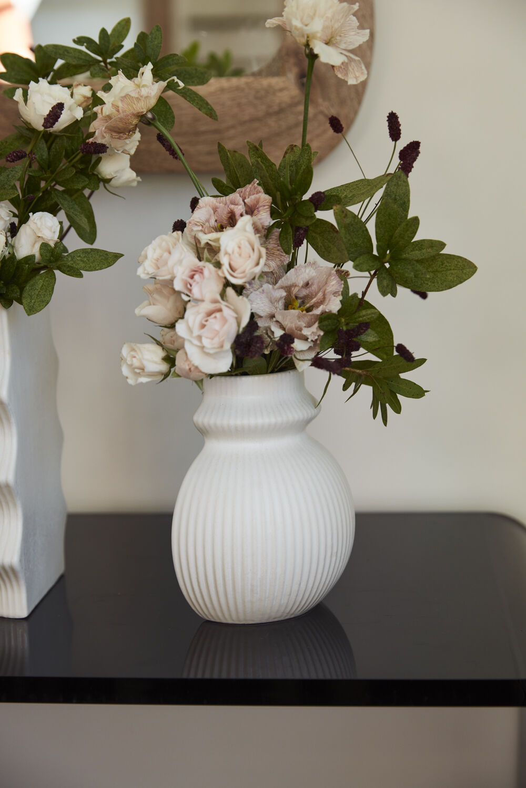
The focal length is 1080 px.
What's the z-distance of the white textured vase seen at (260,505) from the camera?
851 millimeters
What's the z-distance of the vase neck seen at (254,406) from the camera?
872 millimeters
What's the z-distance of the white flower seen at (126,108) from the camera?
853 millimeters
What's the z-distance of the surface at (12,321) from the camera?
910 millimeters
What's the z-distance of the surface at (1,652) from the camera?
862 millimeters
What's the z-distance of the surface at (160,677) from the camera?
810 millimeters
